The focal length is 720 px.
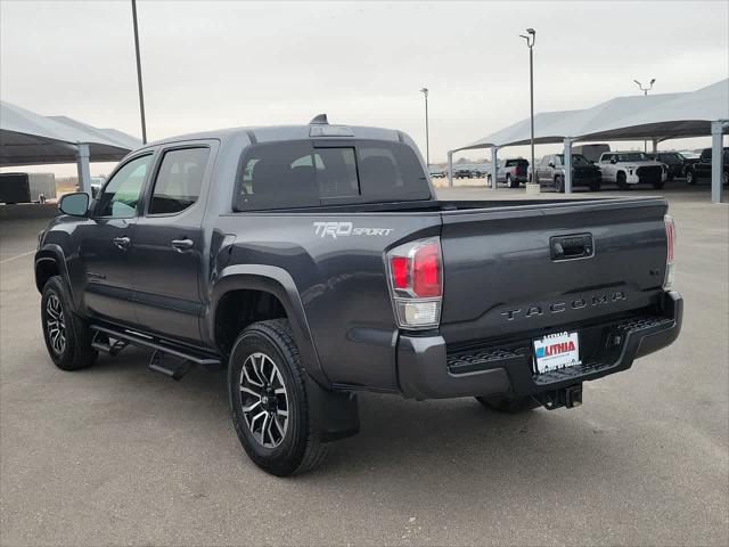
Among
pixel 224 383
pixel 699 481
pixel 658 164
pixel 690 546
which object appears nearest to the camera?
pixel 690 546

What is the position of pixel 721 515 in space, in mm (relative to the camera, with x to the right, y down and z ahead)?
(1680, 1138, 3389)

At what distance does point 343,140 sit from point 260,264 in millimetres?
1365

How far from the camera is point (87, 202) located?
575cm

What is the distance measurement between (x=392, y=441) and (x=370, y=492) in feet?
2.34

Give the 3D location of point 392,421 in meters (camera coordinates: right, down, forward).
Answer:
(0.19, 0.98, 4.78)

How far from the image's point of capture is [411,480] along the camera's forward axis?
12.7 feet

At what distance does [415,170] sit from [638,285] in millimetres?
1904

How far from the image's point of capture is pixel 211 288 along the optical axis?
4207 mm

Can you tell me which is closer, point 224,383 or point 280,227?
point 280,227

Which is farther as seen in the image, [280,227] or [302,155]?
[302,155]

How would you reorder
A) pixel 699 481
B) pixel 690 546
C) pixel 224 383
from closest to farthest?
pixel 690 546 < pixel 699 481 < pixel 224 383

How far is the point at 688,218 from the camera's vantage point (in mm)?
19875

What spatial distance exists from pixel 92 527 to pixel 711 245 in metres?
13.3

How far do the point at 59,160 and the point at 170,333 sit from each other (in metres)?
39.7

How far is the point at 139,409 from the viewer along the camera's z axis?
16.8 ft

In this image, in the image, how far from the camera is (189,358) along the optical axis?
15.1ft

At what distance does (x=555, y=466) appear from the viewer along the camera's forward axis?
157 inches

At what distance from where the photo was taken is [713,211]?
21.9 metres

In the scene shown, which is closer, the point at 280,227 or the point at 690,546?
the point at 690,546

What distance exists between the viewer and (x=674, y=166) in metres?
40.4

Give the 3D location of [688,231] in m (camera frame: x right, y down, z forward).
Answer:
(7.39, -0.95, 16.44)

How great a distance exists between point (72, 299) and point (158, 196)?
1588 mm
